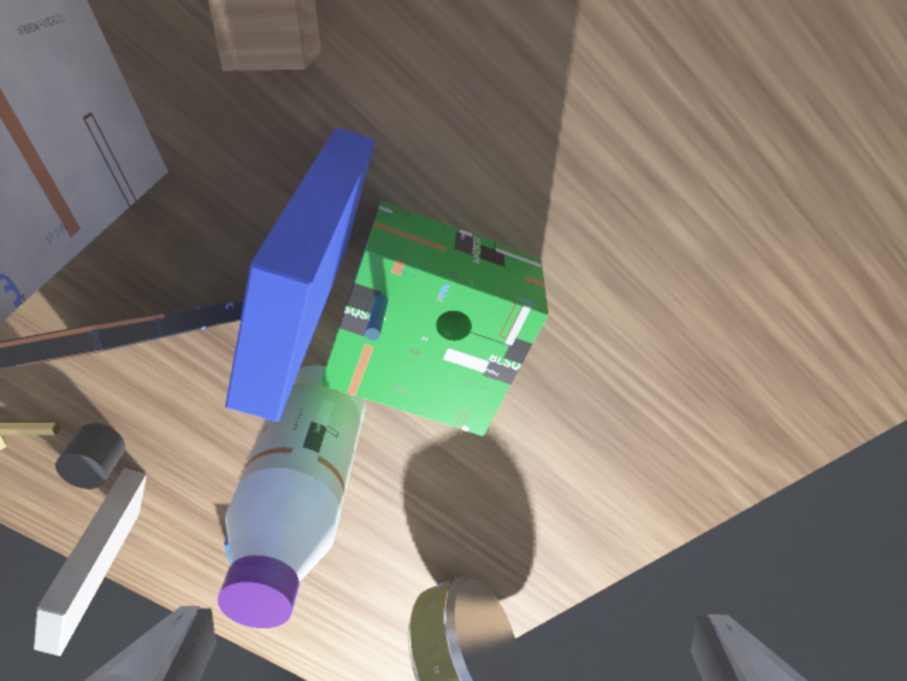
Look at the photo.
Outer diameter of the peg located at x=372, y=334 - 0.6 cm
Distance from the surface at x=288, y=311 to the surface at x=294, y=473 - 12.7 cm
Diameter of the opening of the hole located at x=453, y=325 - 1.5 cm
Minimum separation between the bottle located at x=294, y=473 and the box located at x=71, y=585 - 10.5 cm
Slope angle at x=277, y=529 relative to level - 66 degrees
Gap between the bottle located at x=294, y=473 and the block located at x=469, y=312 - 2.8 cm
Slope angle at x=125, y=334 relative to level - 90 degrees
